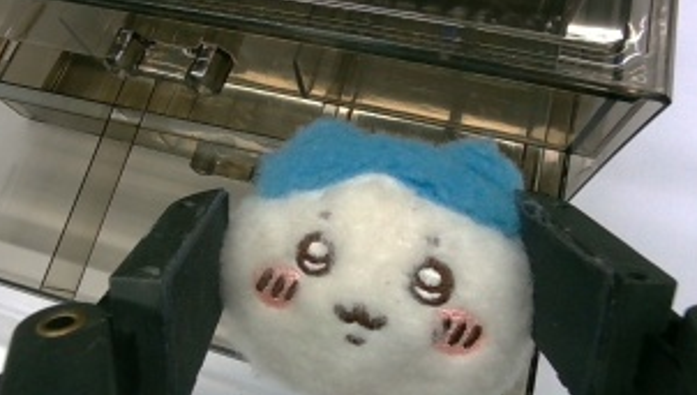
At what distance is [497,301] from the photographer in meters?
0.08

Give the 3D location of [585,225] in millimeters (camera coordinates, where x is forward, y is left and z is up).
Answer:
(82, -38, -4)

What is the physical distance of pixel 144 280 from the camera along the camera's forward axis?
0.205ft

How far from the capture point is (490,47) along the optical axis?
0.11m

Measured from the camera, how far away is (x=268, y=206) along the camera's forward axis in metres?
0.08

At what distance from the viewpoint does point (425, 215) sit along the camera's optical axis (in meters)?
0.08

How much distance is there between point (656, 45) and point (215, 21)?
9.5 centimetres

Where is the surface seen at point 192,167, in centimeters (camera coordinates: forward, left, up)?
(19.6, 6.2, 1.2)

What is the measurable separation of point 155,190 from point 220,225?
0.14 m

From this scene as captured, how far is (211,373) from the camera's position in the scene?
7.34 inches

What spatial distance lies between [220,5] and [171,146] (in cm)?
10.2

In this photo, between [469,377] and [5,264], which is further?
[5,264]

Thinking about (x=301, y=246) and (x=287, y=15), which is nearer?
(x=301, y=246)

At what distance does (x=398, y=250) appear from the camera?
0.08 m

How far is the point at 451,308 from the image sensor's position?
0.259ft

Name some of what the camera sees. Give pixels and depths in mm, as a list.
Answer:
- small white plush toy (379, 287): 78 mm

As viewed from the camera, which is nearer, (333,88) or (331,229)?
(331,229)
